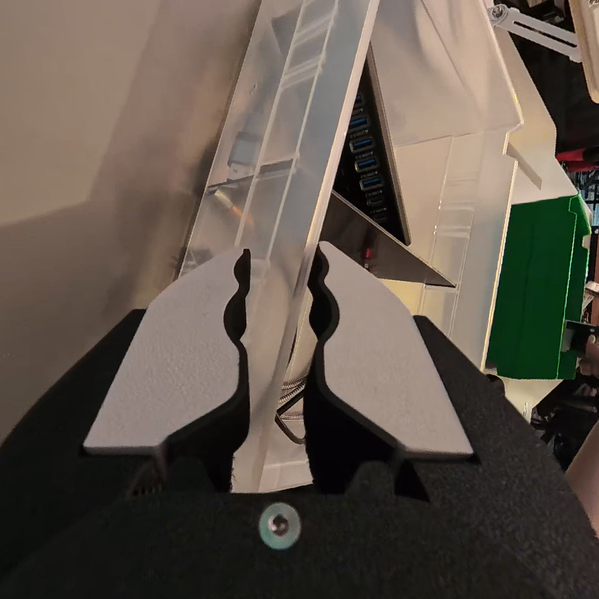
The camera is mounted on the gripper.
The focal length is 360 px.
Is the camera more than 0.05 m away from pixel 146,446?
Yes.
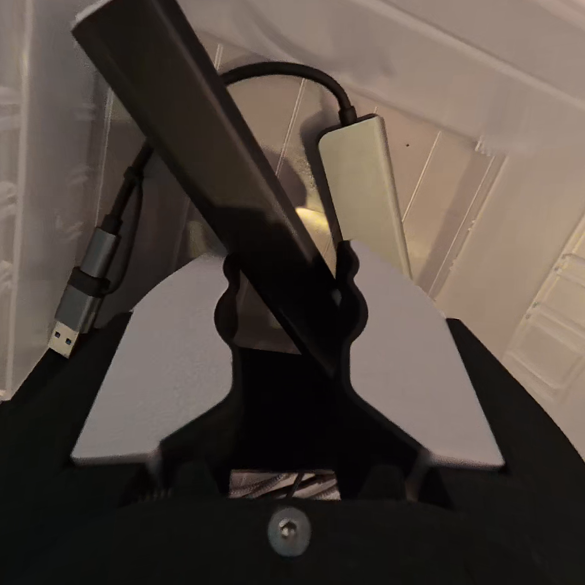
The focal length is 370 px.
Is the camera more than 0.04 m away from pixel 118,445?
Yes.
